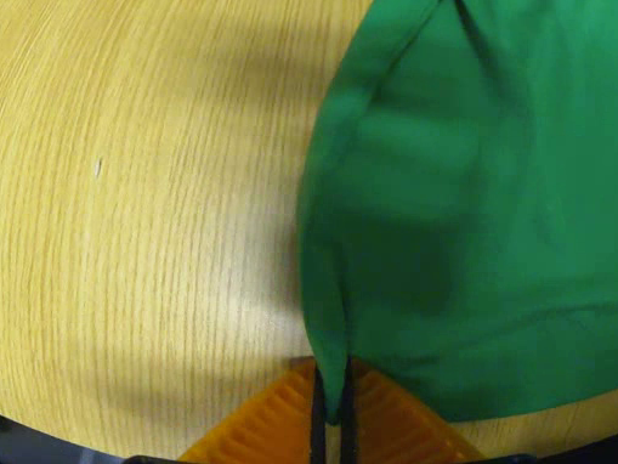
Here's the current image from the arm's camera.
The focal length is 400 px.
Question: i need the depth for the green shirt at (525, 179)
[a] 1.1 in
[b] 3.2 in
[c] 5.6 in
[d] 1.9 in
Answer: [c] 5.6 in

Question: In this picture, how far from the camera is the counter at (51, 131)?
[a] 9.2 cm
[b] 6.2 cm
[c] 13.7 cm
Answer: [c] 13.7 cm

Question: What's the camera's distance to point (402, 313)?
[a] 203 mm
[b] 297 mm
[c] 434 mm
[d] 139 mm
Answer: [d] 139 mm

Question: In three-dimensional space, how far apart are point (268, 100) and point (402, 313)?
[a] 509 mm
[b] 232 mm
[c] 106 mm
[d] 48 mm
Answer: [c] 106 mm

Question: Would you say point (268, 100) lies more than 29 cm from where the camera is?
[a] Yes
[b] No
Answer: [b] No

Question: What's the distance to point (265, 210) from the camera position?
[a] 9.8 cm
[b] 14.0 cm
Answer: [b] 14.0 cm

